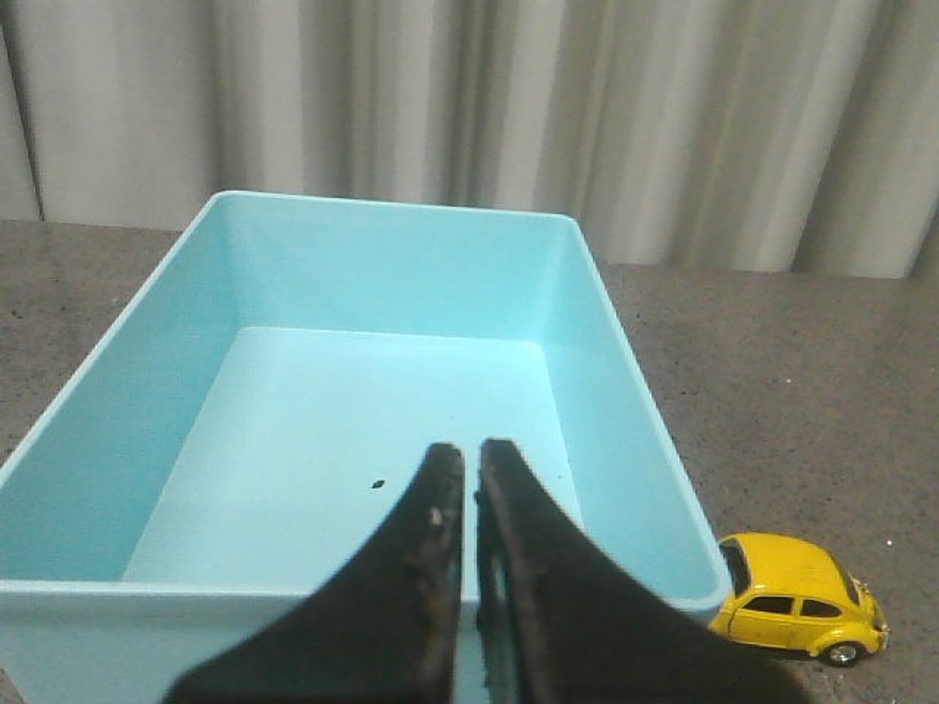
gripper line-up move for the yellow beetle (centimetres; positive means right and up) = +14.4, -15.3
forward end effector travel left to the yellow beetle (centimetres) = 15.6
